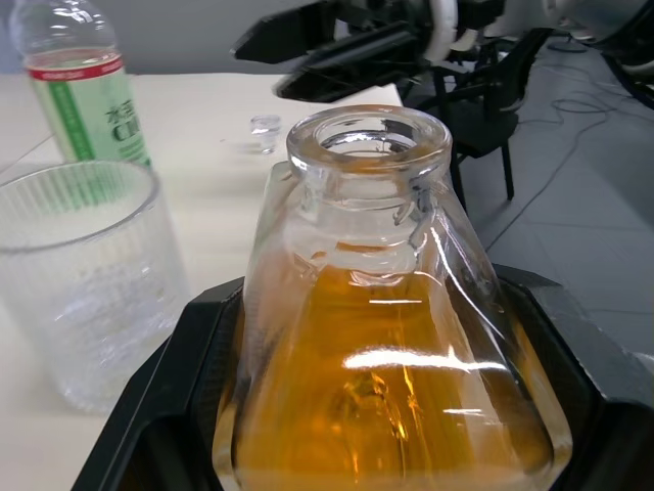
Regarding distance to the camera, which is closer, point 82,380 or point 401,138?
point 401,138

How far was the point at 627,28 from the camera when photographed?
26.1cm

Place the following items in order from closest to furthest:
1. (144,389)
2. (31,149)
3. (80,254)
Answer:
(144,389) < (80,254) < (31,149)

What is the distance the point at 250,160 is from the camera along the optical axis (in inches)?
15.25

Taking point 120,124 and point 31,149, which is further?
point 31,149

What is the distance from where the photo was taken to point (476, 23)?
224 millimetres

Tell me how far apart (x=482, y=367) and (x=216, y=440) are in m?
0.04

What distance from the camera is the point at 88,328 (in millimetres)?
153

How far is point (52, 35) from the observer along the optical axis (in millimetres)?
260

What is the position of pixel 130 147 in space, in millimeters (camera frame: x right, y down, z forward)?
(-153, -76, 317)

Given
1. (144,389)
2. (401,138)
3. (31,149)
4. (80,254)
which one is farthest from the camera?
(31,149)

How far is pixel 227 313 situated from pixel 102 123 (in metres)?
0.28

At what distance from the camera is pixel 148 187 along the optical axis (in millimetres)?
171

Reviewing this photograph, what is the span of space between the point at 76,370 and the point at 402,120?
16.0cm

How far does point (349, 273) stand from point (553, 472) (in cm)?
4.6

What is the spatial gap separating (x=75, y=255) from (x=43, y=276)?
0.045ft

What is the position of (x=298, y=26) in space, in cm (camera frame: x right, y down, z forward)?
(-1.7, -13.6, 25.1)

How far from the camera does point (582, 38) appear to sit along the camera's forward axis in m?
0.28

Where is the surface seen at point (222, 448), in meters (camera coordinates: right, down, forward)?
(-0.016, 0.032, 0.064)

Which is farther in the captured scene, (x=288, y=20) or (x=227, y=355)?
(x=288, y=20)

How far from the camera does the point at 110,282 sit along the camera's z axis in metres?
0.15

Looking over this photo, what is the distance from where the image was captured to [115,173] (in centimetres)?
18.3

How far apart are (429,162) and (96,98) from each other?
0.945ft
